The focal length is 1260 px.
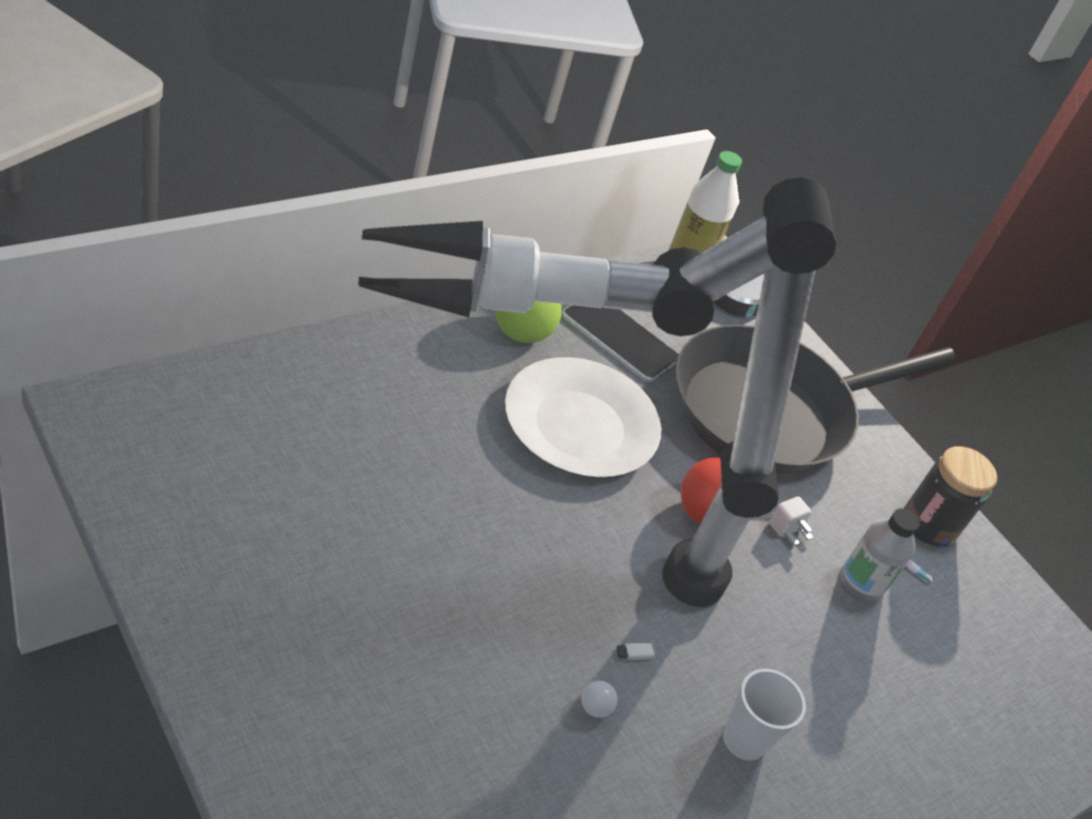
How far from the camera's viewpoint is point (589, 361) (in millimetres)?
1570

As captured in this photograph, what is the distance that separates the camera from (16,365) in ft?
4.780

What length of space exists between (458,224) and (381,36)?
7.715ft

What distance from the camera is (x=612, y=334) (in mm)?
1636

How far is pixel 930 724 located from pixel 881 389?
1.503 meters

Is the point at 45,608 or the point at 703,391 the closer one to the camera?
the point at 703,391

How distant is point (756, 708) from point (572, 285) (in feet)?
1.577

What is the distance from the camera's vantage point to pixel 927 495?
148.6 centimetres

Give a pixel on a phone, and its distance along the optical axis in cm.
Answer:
[623, 339], 163.4 cm

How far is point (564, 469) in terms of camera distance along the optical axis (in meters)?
1.436

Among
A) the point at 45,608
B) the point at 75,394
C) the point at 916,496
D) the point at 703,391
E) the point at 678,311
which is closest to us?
the point at 678,311

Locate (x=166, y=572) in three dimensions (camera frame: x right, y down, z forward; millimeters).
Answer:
(-374, 161, 1245)

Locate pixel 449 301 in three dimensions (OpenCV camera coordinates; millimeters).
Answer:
(-86, -96, 1122)

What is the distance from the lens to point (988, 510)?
257.4 centimetres

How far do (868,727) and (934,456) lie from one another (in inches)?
56.43

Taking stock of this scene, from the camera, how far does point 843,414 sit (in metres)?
1.604

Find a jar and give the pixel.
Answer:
(951, 495)

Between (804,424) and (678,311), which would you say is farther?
(804,424)

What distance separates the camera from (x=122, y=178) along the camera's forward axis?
264.1cm
